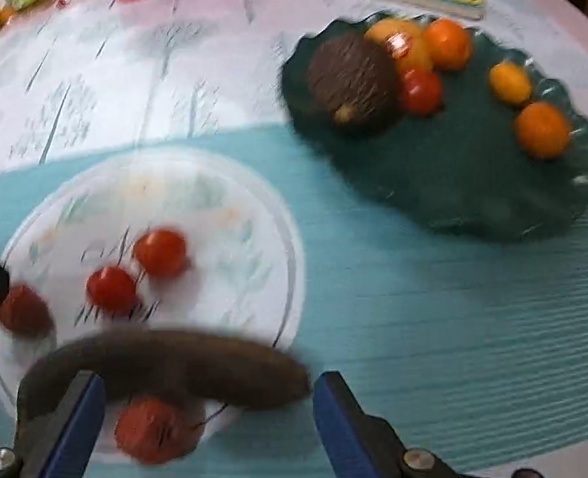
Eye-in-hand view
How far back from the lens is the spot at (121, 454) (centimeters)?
15.9 cm.
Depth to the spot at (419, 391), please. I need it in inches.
6.9 in.
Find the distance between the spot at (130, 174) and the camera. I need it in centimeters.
25.9 cm.
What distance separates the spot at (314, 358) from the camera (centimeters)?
18.6 cm.
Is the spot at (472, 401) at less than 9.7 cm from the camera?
No.
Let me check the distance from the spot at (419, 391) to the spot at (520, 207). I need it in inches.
4.9 in.
